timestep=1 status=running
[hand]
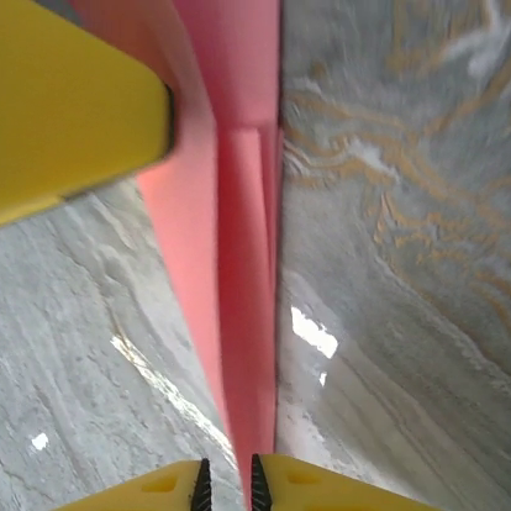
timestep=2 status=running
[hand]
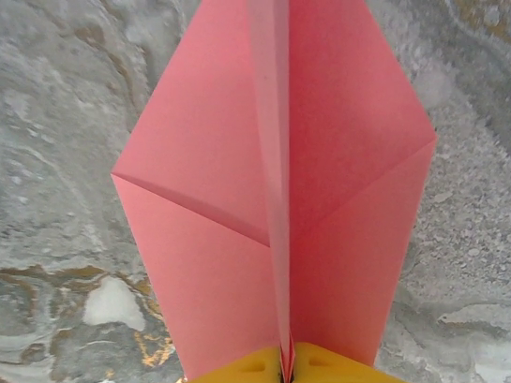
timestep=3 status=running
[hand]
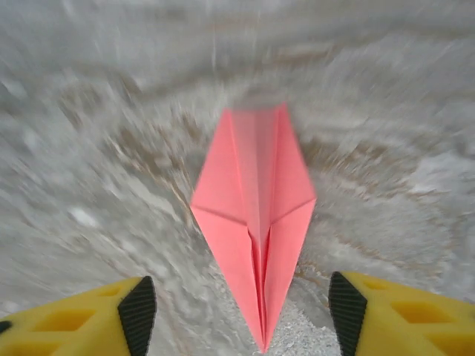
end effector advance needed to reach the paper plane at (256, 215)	12.9 cm.
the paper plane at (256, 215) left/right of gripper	Right.
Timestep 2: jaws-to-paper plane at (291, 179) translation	Right: 0.1 cm / up: 4.1 cm / forward: 2.4 cm.
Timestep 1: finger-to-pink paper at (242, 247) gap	4.7 cm.
